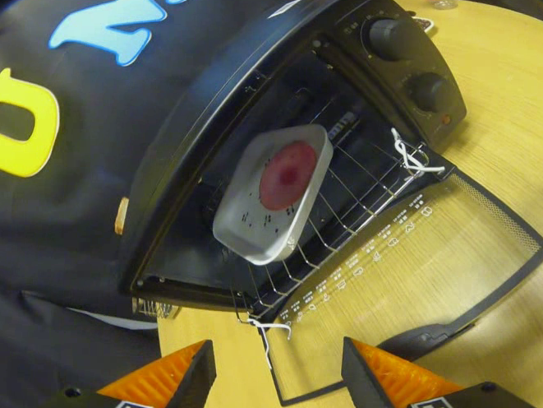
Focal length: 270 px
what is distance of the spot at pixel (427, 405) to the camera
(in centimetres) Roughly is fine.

5

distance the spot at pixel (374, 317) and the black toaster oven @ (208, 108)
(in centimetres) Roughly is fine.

23

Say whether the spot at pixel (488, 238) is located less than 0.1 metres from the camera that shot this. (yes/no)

No

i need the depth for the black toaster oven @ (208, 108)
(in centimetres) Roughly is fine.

15

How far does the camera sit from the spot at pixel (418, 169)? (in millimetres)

178

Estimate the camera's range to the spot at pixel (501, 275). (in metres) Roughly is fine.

0.12

